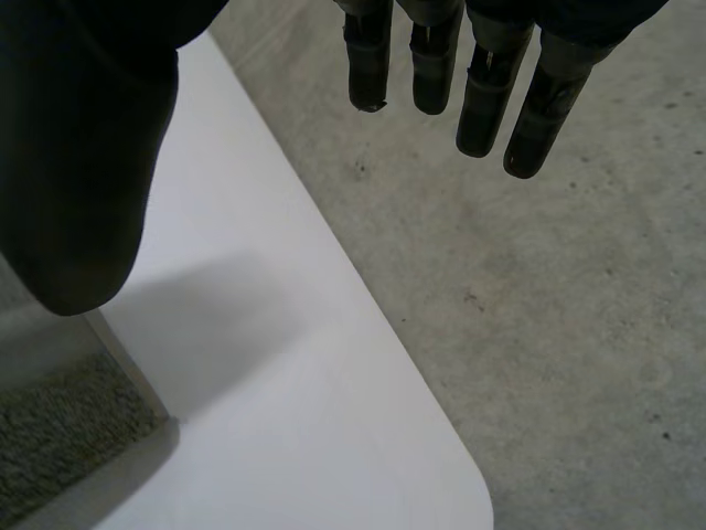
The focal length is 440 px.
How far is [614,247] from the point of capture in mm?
449

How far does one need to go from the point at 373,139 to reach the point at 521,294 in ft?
0.819

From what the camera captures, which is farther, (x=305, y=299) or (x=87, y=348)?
(x=305, y=299)

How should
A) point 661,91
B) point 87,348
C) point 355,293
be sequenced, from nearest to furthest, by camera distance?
point 87,348
point 661,91
point 355,293

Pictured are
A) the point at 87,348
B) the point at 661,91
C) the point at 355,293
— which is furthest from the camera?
the point at 355,293

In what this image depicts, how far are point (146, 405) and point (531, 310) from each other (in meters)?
0.407

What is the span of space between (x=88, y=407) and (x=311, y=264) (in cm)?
28.6

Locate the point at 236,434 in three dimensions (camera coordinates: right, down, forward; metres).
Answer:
(-0.073, 0.112, 0.279)

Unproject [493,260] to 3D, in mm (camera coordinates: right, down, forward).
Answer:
(165, -2, 498)

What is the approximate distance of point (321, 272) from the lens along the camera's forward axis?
488mm

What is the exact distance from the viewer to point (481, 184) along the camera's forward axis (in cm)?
48.6

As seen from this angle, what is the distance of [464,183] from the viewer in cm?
49.3

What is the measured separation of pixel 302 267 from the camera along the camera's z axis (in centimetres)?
46.2

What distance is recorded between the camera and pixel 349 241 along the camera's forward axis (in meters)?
0.560

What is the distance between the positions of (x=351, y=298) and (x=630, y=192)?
0.312m

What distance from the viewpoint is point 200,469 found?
0.248 m

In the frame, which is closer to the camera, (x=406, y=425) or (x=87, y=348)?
(x=87, y=348)

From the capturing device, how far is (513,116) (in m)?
0.460

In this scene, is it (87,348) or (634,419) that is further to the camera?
(634,419)

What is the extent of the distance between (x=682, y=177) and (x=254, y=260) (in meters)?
0.417

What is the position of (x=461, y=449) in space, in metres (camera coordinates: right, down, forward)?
(0.140, 0.234, 0.537)

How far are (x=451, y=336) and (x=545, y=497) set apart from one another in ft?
0.752

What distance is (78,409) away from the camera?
8.49 inches
